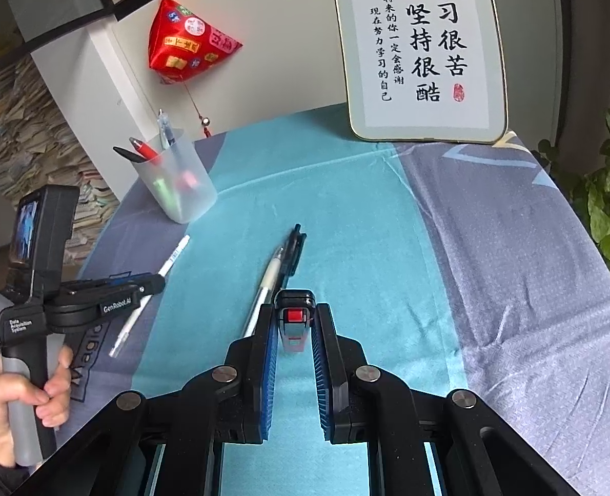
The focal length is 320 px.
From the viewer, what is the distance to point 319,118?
45.0 cm

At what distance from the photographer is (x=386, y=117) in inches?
13.47

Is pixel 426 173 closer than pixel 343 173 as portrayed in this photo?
Yes

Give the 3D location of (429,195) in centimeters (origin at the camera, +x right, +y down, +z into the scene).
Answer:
(11.8, -4.8, 27.9)

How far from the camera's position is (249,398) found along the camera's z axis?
73 millimetres

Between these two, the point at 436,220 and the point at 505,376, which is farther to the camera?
the point at 436,220

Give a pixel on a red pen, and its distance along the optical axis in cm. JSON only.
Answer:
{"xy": [294, 324], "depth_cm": 11.9}

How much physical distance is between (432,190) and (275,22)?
0.513 metres

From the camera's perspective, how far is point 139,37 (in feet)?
1.783

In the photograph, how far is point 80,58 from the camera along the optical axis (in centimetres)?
51.3

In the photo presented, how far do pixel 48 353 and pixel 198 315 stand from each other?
135 mm

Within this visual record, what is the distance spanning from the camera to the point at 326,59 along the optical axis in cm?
59.1

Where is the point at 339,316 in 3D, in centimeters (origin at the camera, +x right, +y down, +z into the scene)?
(2.5, 4.9, 22.5)

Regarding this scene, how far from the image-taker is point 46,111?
27.50 inches

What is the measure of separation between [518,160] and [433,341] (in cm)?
22.4

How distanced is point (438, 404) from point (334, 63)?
2.243ft

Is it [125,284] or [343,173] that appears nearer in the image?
[125,284]

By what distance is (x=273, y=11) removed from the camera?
20.18 inches
